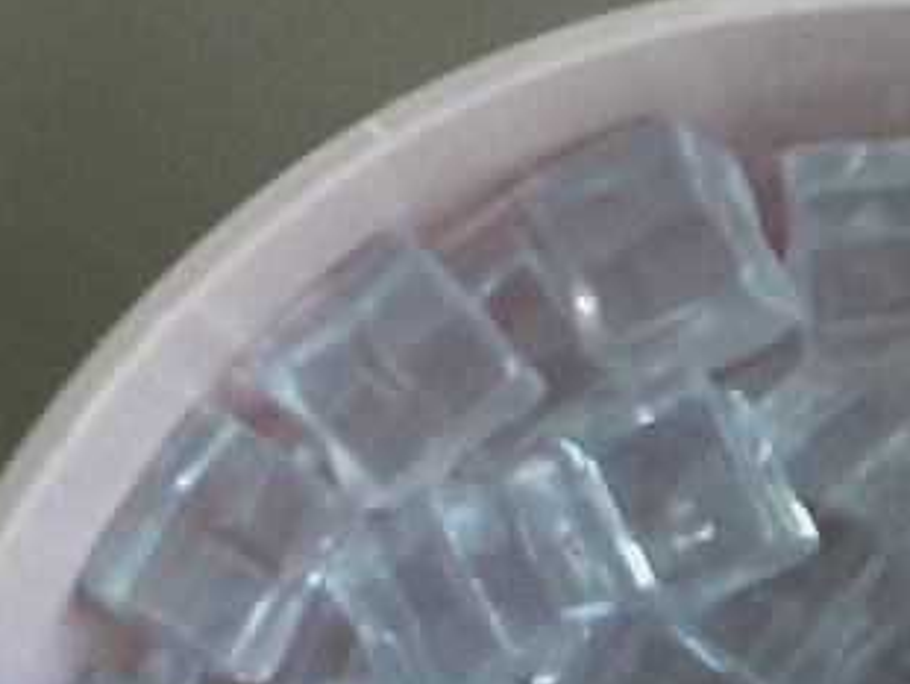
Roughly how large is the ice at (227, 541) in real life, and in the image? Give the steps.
True size: about 2.6 cm
Edge pixels: (162, 640), (286, 455)
Size in pixels = sqrt((286 - 162)^2 + (640 - 455)^2) = 223 px
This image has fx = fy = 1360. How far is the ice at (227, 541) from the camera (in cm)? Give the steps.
Depth = focal length * true size / size in pixels = 1360 * 2.6 / 223 = 15.9 cm
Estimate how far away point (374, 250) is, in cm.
16.7
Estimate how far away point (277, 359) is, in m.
0.17
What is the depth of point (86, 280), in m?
0.22
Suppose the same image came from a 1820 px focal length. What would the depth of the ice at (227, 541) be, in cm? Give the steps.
Depth = focal length * true size / size in pixels = 1820 * 2.6 / 223 = 21.2 cm
